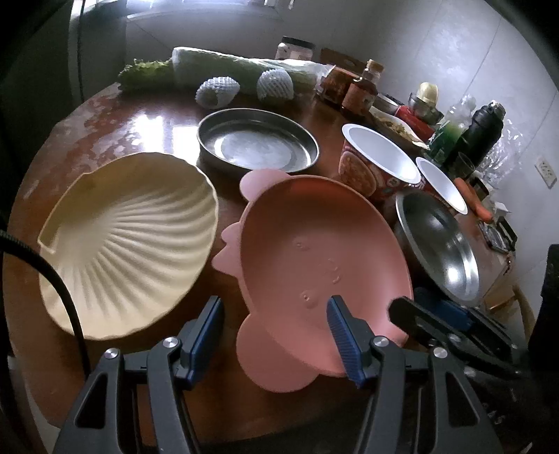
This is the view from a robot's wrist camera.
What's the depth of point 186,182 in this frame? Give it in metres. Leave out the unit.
0.152

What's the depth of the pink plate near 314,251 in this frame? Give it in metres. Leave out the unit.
0.166

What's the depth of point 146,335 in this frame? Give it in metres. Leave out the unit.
0.105

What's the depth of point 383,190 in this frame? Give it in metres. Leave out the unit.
0.208

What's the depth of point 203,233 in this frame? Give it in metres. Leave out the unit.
0.129

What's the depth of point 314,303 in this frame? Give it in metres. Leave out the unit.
0.141

